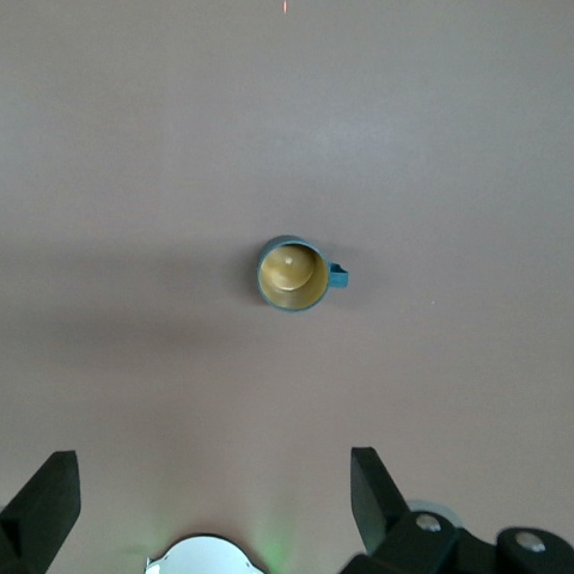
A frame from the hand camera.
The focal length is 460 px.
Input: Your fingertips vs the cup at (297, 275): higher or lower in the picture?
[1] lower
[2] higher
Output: [1]
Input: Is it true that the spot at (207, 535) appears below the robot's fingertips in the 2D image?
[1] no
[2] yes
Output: [2]
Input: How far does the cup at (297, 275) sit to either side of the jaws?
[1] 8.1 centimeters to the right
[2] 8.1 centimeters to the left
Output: [1]
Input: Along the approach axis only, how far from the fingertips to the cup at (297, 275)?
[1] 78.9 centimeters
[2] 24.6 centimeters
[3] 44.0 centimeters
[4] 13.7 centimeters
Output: [3]
